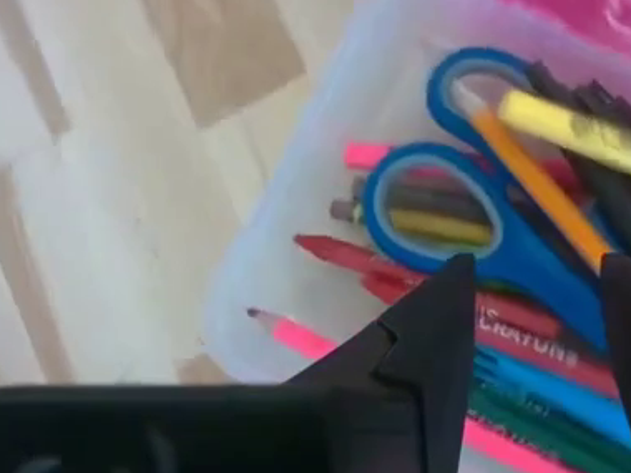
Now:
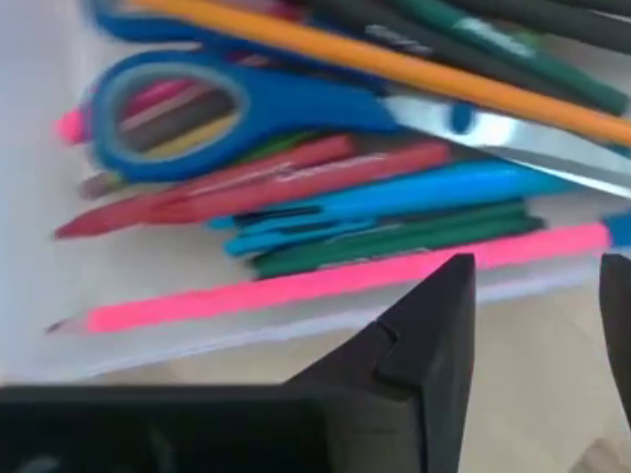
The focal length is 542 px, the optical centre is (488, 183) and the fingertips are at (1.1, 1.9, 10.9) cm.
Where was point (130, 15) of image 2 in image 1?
[451, 109]
